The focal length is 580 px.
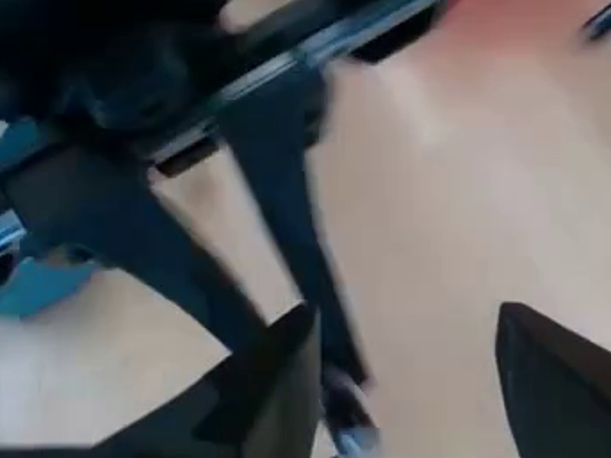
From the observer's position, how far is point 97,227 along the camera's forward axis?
132 millimetres

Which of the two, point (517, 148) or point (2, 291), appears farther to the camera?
point (2, 291)

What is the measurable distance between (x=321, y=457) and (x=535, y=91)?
25.9 centimetres

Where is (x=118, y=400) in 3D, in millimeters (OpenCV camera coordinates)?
(-118, 109, 380)

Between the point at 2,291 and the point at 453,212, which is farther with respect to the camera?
the point at 2,291

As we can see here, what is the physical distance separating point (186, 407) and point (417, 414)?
0.262 meters

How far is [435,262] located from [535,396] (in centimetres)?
25.7

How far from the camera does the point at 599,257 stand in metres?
0.304

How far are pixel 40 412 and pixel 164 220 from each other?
1.059 feet

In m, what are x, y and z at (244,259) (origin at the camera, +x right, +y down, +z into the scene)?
(-0.039, 0.020, 0.389)

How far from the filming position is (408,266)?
34.4 cm

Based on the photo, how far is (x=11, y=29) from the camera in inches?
4.38

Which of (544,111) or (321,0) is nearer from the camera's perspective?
(321,0)

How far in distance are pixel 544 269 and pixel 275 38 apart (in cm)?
23.0

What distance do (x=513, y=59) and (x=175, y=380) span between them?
304mm

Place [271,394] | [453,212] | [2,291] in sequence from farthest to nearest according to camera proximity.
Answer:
[2,291] → [453,212] → [271,394]

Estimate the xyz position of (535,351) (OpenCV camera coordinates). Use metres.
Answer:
(0.035, 0.019, 0.085)

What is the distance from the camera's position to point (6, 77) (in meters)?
0.126

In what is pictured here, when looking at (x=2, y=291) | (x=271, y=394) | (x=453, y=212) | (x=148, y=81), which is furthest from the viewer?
(x=2, y=291)

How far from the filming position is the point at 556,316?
0.301m

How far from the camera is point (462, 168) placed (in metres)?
0.358

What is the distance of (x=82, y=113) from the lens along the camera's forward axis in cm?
13.4

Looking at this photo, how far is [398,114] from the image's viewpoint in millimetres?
393
